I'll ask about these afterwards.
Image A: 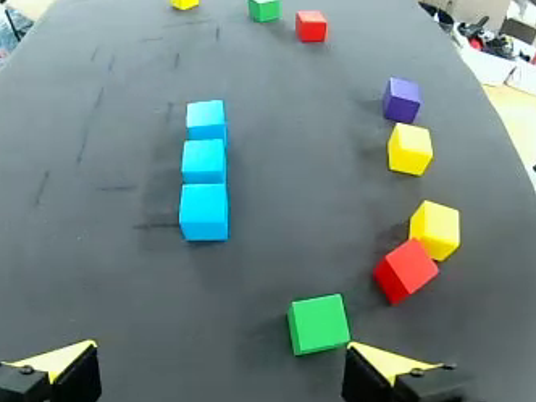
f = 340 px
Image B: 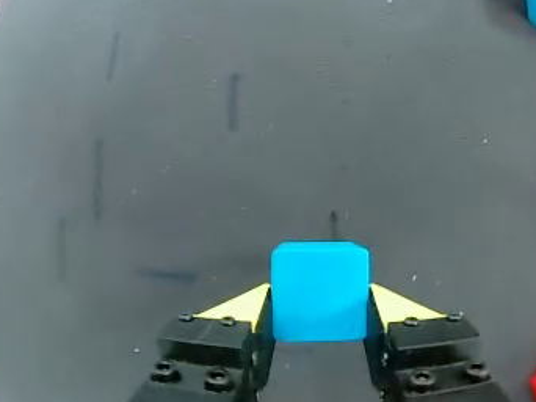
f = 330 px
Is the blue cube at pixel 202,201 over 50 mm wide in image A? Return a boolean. false
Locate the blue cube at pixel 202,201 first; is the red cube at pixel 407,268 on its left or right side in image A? right
